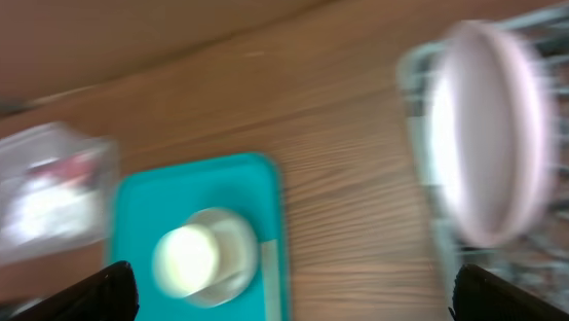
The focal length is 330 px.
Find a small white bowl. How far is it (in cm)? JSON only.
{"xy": [473, 132], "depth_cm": 27.1}
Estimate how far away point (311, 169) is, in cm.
45.0
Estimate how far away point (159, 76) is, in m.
0.60
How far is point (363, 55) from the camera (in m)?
0.46
